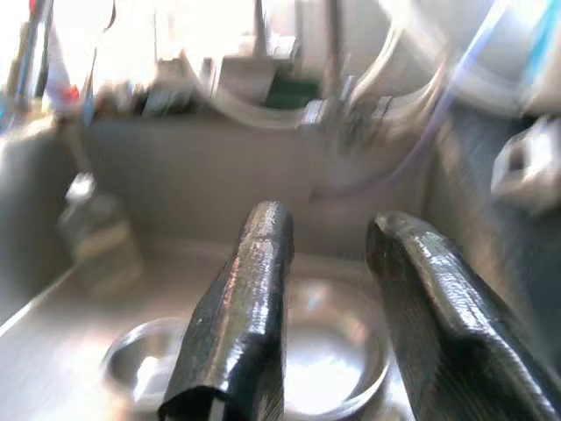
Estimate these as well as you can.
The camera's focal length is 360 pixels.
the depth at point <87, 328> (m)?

0.464 m or so.

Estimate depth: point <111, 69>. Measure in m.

I'd say 0.514 m.

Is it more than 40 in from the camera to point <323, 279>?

No.

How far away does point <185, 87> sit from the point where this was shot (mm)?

About 481 mm from the camera.

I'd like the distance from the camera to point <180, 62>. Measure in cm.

Roughly 45.2 cm from the viewpoint.

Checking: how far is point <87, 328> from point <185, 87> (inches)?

roughly 13.9 in

